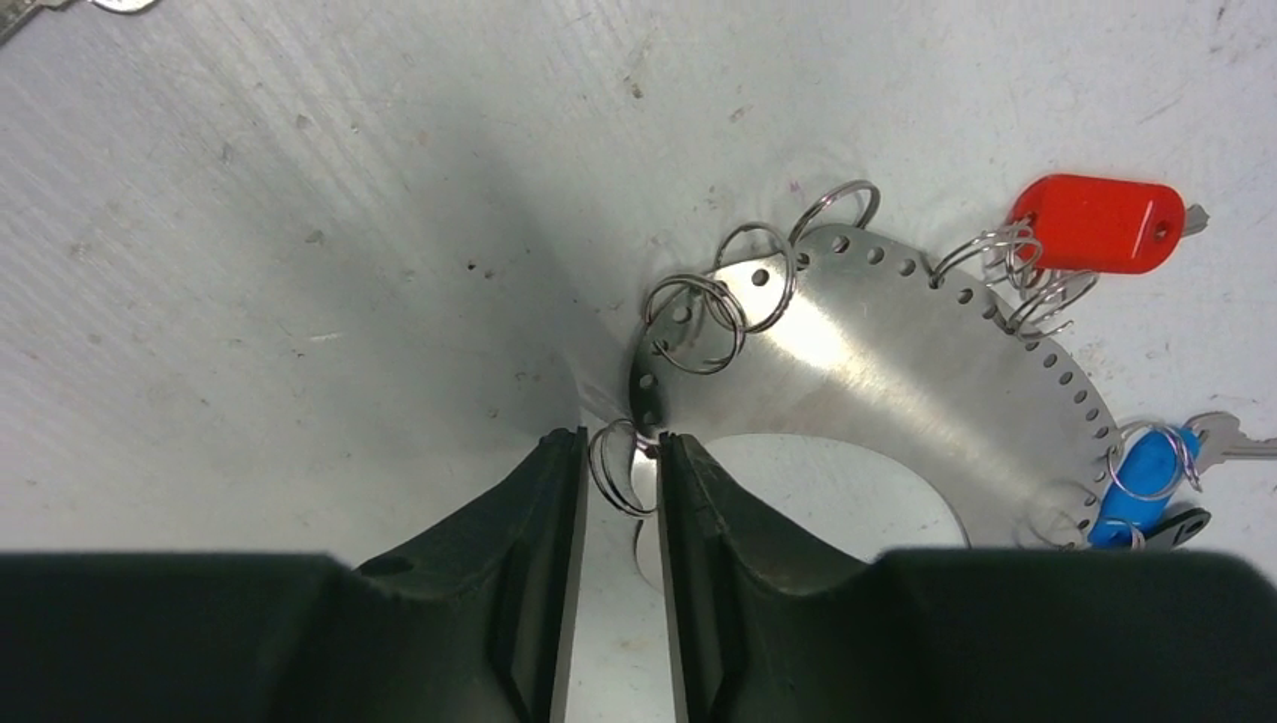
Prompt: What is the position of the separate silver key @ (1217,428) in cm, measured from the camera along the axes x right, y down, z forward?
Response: (18.7, 2.2, 20.6)

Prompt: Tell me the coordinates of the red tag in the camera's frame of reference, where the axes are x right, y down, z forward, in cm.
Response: (11.4, -3.3, 15.6)

